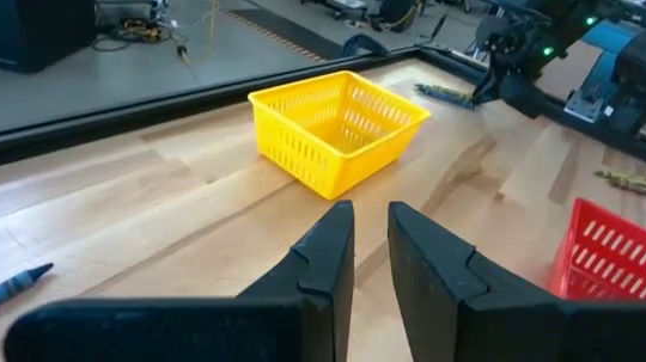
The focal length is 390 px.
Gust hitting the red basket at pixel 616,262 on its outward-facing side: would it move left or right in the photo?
left
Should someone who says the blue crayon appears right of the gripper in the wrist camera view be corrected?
yes
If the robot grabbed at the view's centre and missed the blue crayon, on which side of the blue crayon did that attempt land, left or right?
right
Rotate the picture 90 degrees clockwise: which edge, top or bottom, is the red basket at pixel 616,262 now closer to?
bottom
